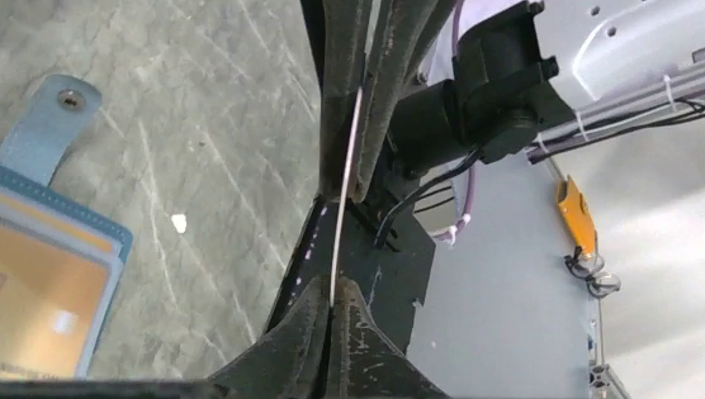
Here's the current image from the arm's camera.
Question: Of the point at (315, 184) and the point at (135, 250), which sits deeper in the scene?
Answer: The point at (315, 184).

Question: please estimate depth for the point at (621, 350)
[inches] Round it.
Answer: 53 inches.

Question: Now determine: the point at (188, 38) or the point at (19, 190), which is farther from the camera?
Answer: The point at (188, 38).

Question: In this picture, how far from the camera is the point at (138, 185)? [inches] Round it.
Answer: 11 inches.

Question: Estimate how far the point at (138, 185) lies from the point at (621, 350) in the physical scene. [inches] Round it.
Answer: 55 inches.

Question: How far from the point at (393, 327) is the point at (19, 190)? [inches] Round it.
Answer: 10 inches.

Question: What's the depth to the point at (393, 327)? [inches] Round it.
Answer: 15 inches.

